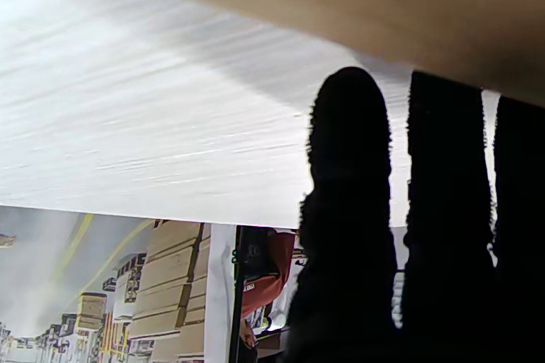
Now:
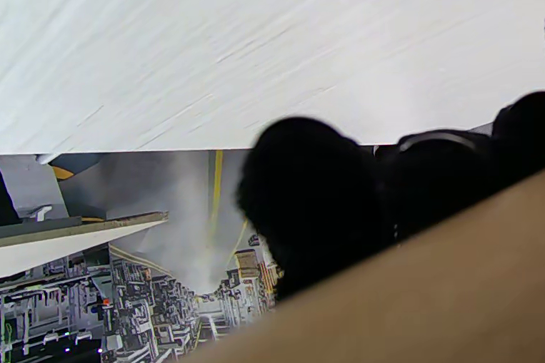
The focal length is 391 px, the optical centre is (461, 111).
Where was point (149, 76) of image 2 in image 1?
[19, 177]
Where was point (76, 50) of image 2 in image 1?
out of view
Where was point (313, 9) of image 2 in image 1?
[210, 159]
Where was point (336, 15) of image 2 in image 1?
[236, 164]
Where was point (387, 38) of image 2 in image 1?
[290, 180]
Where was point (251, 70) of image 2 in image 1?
[139, 184]
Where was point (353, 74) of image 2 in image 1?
[254, 196]
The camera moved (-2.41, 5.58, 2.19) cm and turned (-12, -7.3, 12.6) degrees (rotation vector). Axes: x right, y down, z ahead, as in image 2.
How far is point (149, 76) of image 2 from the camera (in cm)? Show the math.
Match in image 1: (19, 177)
Lens distortion: too large to triangulate
Depth by eye ≈ 21.6 cm
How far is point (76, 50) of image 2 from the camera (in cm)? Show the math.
Match in image 1: out of view, so can't triangulate
Depth by eye ≈ 17.4 cm
